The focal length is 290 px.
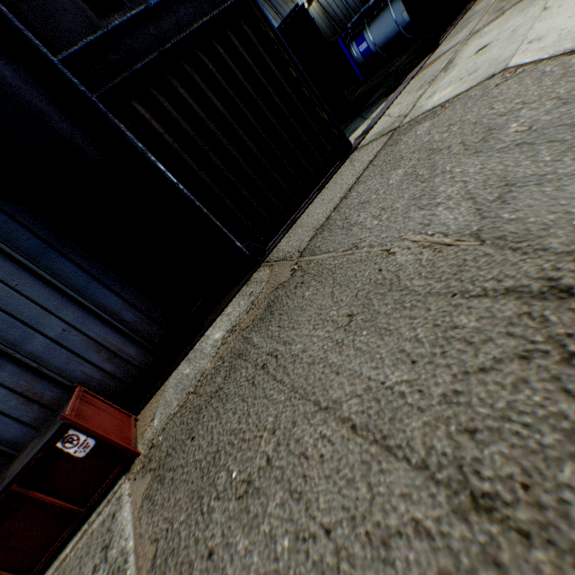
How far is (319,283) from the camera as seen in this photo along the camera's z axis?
13.9 ft

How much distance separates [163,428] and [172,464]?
965 mm

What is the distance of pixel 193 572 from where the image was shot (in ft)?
7.68

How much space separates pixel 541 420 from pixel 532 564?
64 cm

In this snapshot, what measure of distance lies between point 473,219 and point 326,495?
3.10 metres

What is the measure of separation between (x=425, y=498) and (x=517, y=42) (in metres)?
7.86

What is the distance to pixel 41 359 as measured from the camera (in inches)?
199

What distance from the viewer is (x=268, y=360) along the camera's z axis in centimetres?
376

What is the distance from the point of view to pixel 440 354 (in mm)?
2189

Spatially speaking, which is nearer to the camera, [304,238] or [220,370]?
[220,370]

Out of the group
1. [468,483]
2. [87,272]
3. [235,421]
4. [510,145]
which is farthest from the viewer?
[87,272]

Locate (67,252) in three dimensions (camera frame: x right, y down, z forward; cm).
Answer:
(-399, -64, 522)

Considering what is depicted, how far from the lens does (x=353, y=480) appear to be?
1.99 metres

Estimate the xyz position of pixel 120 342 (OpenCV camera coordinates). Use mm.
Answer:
(-3288, 1090, 5672)

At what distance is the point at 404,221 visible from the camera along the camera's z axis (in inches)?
151

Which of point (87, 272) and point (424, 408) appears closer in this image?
point (424, 408)

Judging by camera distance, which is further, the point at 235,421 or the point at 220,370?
the point at 220,370

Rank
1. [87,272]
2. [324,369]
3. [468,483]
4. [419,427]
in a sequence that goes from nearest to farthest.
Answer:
[468,483] < [419,427] < [324,369] < [87,272]

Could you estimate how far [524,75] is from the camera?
4.63 m

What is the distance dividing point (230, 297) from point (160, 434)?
2.98 metres

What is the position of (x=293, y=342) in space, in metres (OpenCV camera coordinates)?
(0.07, 0.70, 3.65)

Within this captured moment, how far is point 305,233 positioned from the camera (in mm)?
6234

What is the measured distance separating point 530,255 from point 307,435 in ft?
7.63
